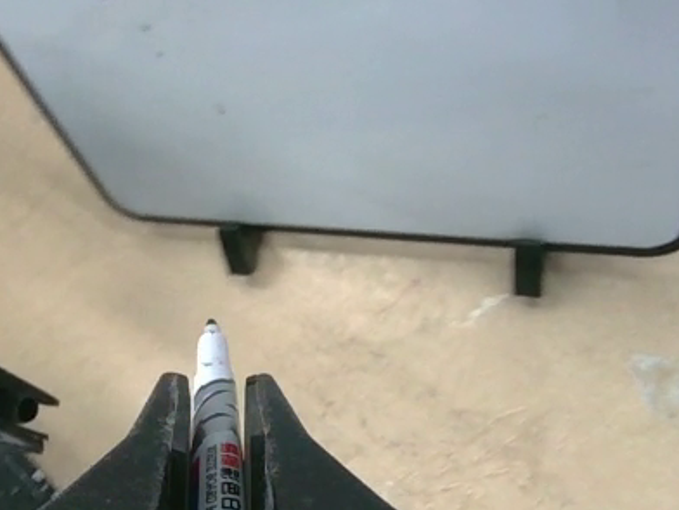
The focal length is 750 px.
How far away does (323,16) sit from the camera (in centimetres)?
28.4

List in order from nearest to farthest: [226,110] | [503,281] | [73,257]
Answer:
[226,110] → [503,281] → [73,257]

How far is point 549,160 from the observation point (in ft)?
1.018

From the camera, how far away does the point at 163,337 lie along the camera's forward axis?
1.418ft

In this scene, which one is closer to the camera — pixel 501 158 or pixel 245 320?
pixel 501 158

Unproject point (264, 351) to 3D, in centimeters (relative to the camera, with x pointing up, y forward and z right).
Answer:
(-5.3, 40.7, -4.2)

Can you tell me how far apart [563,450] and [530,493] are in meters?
0.024

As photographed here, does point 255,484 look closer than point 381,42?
Yes

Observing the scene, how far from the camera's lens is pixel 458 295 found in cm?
38.0

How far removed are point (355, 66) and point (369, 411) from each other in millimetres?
171

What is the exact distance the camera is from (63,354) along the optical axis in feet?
1.493

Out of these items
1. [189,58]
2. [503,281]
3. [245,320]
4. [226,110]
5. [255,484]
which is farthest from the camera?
[245,320]

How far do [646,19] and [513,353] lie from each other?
0.164 metres

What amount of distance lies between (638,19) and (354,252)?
7.35 inches

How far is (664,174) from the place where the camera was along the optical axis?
297 mm

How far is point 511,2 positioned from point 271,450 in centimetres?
20.0

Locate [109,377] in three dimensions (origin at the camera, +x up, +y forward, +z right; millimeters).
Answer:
(-74, 438, -139)

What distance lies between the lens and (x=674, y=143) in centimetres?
28.6

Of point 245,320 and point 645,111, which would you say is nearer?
point 645,111

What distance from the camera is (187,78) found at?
1.060 ft

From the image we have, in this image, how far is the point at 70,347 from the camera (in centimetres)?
45.4

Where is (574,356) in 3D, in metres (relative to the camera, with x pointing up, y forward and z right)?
(-0.047, 0.356, 0.104)

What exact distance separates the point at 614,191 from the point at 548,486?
132mm
